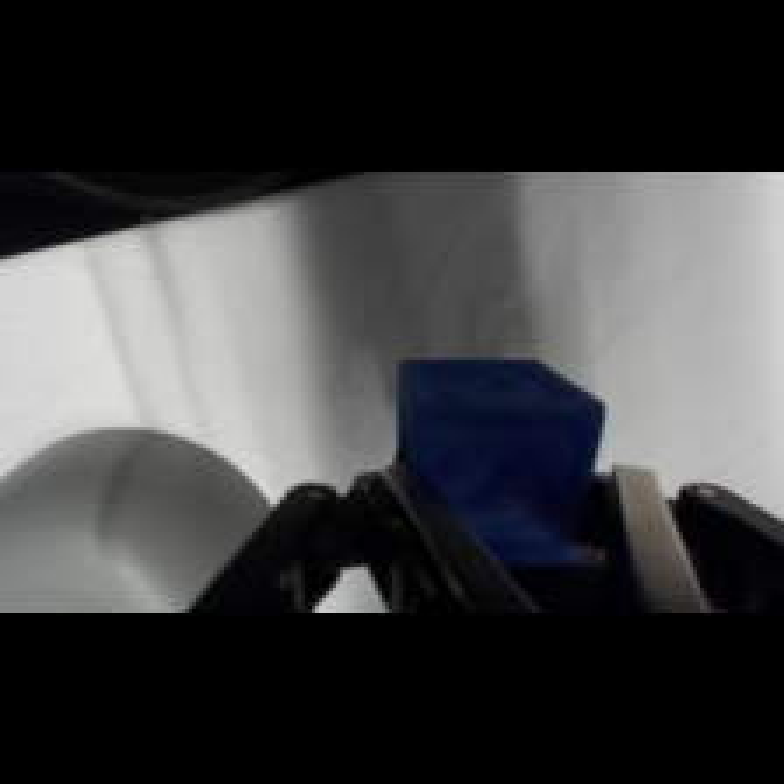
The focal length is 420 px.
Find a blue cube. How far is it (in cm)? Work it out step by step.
Position in the image: (509, 446)
Edges: (407, 463), (593, 463)
Span in the image = 593 - 407 = 186 px
Real span ≈ 5.2 cm
Depth = focal length · real span / span in the image = 420 · 5.2 / 186 = 11.7 cm
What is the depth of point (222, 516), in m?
0.209
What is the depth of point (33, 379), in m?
0.217
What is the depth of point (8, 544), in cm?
17.5
